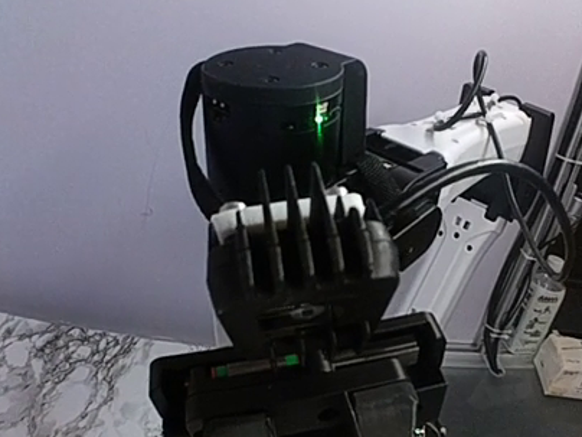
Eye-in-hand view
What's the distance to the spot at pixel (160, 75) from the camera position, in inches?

22.7 in from the camera.

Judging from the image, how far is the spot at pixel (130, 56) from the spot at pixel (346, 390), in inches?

About 21.2 in, straight-line.

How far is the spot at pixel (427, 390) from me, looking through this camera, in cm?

The spot at pixel (427, 390) sits about 16.4 cm away.

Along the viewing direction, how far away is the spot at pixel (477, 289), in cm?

It's roughly 73.9 cm from the lens.

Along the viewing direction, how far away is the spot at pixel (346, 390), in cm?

The depth is 14.2 cm.

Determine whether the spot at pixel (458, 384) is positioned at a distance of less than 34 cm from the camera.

no

